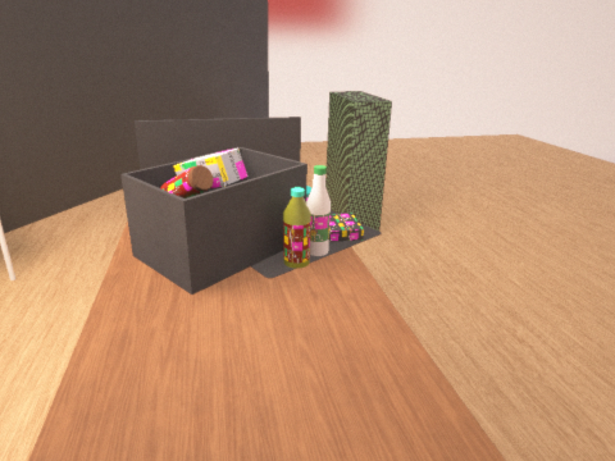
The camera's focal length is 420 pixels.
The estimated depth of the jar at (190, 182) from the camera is 90.2 cm.
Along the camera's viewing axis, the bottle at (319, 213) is 104.1 cm out.
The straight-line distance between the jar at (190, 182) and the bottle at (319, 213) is 32.5 cm.
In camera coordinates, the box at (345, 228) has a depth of 117.1 cm.
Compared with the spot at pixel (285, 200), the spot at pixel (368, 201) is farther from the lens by 189.4 cm.
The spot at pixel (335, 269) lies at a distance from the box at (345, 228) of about 17.5 cm.
